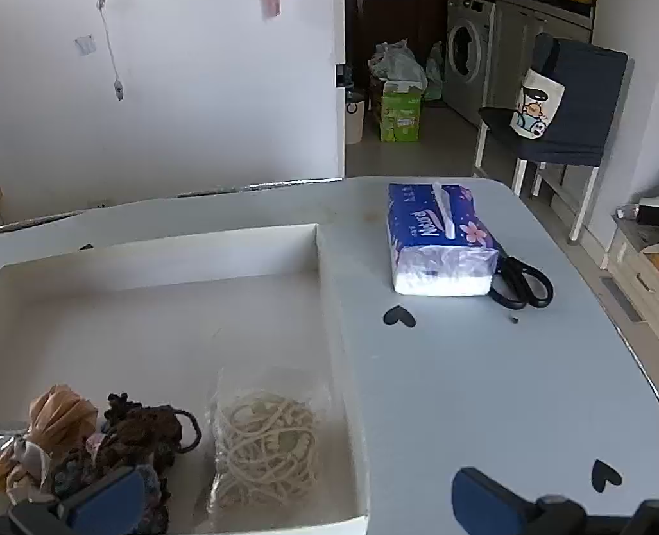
> From the camera, how far is the tissue pack at 439,246 (centimeters)? Just the number.
40
> How far is the bare table at 516,371 to the point at 460,113 (centimeters)? Just the number.
295
> Give me the range from the camera to the bare table at 516,371. Give it in centimeters. Just the number.
36
> Give me the depth of the point at 63,533. Give it in centimeters. Just the number.
6
> What is the depth value of the point at 339,365 (centimeters)? Just the number.
33
> Please verify whether the lens is less than 40 centimetres from the point at 235,512.
Yes.
> Which object lies further away from the lens, the point at 81,165 or the point at 460,113?
point at 460,113
